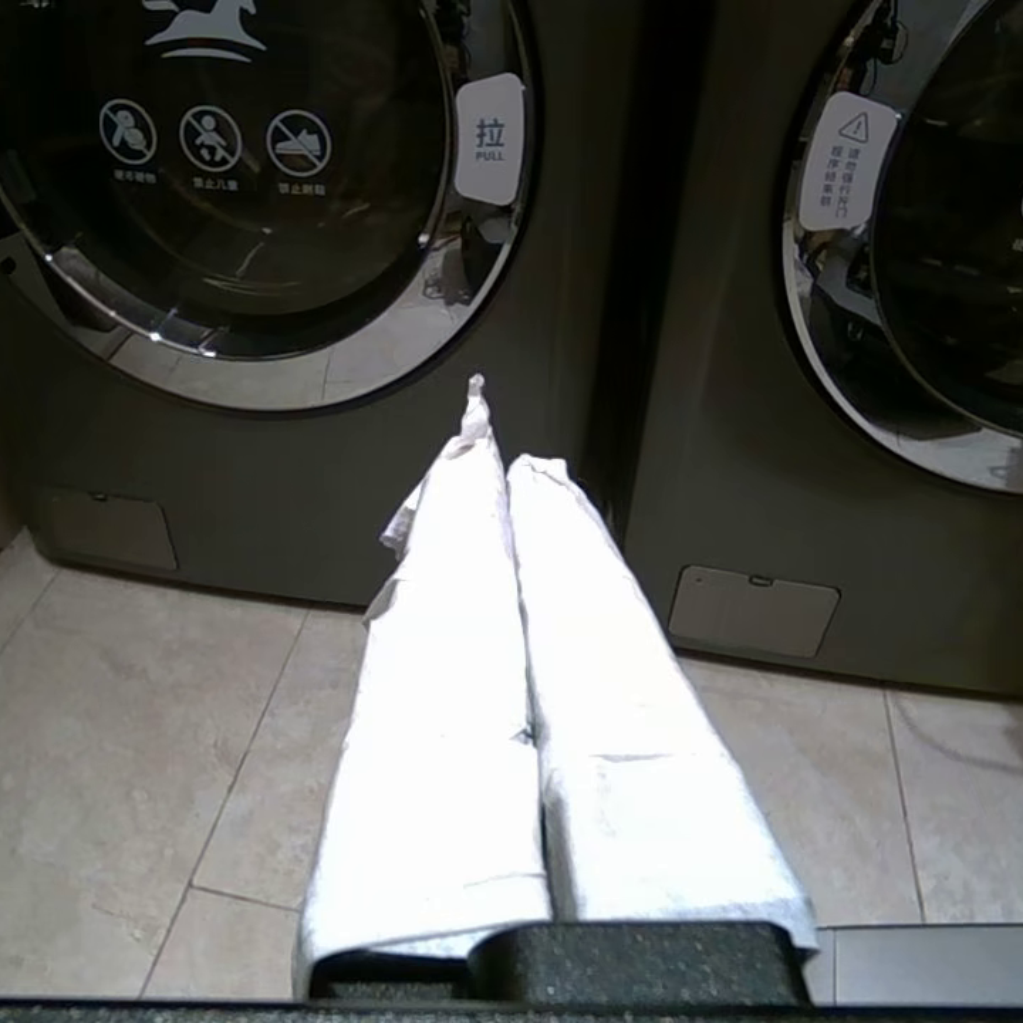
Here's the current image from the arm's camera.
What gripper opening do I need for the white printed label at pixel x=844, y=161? ~5.6 cm
